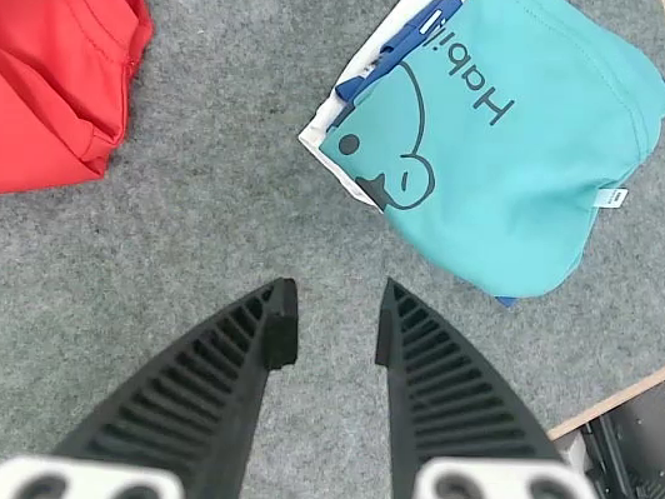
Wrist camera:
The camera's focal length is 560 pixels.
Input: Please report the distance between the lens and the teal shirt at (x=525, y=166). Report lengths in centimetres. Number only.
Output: 30.0
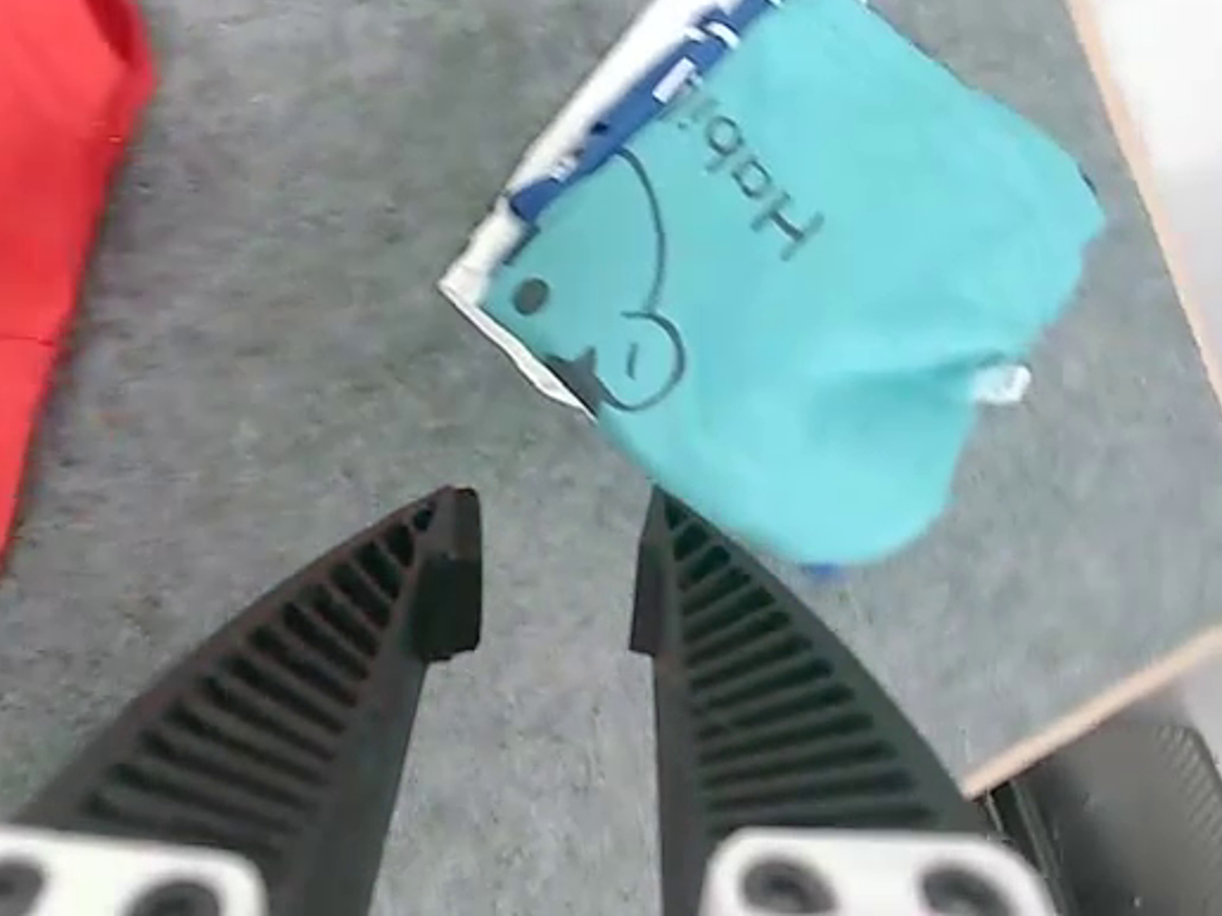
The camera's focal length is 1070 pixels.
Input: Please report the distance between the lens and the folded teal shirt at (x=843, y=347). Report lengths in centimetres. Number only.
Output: 31.6
